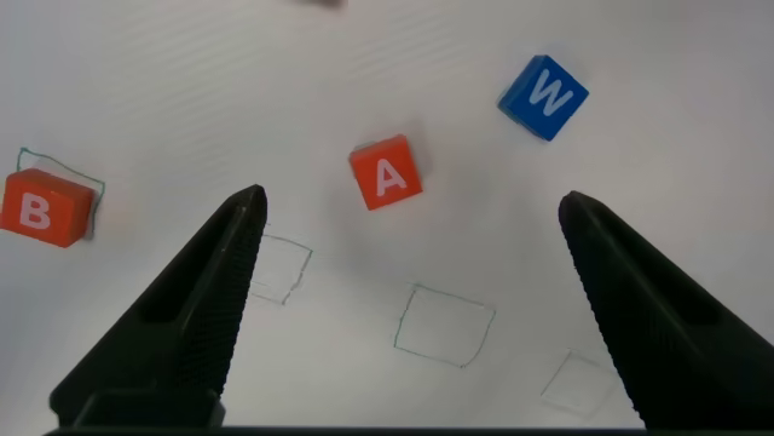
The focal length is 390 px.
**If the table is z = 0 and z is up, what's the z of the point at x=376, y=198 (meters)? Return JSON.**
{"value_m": 0.015}

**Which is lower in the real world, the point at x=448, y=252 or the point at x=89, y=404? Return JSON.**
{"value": "point at x=448, y=252"}

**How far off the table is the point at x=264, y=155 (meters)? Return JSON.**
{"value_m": 0.000}

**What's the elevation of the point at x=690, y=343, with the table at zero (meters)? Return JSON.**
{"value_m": 0.150}

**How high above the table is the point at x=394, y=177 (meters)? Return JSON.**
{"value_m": 0.016}

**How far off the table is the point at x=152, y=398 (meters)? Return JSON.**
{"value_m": 0.153}

